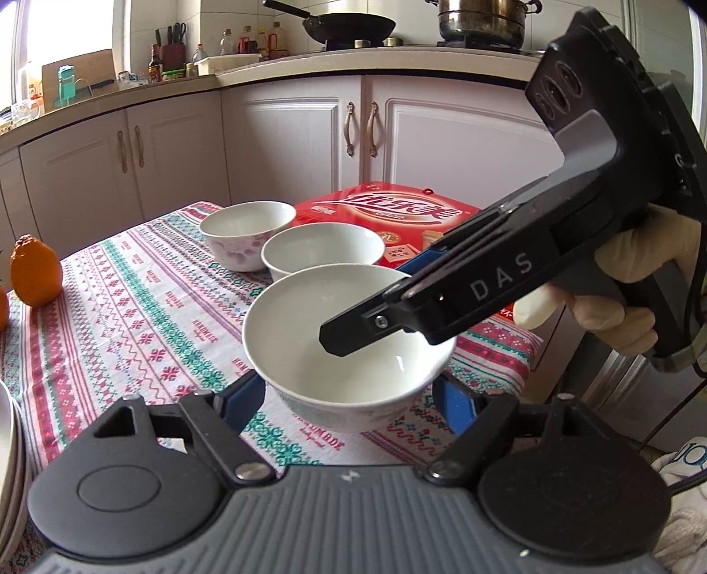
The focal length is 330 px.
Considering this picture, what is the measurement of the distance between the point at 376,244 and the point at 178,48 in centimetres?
151.9

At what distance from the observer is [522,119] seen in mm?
526

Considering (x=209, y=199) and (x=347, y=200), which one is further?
(x=209, y=199)

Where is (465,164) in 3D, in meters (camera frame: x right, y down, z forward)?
(0.252, -0.290, 0.652)

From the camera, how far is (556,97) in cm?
11.5

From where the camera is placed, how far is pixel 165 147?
2.976 feet

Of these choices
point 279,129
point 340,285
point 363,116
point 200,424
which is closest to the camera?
point 200,424

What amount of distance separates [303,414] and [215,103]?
4.037 ft

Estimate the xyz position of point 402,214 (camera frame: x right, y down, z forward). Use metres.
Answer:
(0.086, -0.136, 0.528)

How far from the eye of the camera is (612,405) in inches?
16.83

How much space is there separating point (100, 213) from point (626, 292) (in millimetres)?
1187

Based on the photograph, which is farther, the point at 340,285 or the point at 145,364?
the point at 145,364

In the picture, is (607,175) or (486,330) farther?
(486,330)

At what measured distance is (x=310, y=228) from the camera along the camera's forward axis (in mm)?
329

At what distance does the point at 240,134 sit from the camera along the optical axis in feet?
3.358

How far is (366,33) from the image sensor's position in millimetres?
784

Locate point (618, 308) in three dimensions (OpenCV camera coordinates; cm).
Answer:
(12.5, 0.6, 11.5)

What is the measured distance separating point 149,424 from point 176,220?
0.506m

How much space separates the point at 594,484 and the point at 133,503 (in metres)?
0.090

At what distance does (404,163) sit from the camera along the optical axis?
0.741 meters

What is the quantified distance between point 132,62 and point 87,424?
5.228ft

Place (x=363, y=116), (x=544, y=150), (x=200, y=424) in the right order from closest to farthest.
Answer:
1. (x=200, y=424)
2. (x=544, y=150)
3. (x=363, y=116)

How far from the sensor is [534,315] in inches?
5.51
